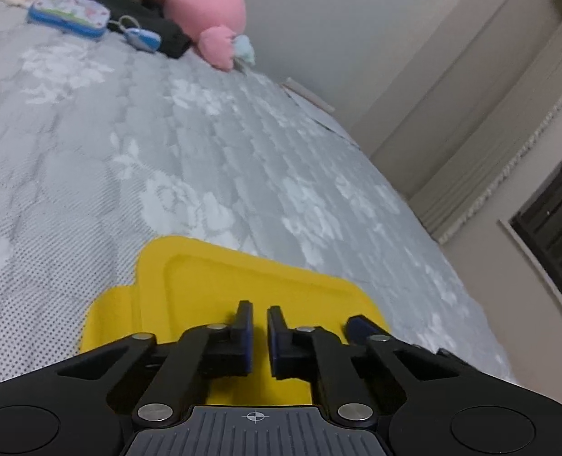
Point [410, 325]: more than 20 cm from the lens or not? yes
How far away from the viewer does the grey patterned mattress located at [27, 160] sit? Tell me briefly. Close to 20.3 cm.
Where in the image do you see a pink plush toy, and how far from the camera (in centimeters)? [204, 5], 72.2 cm
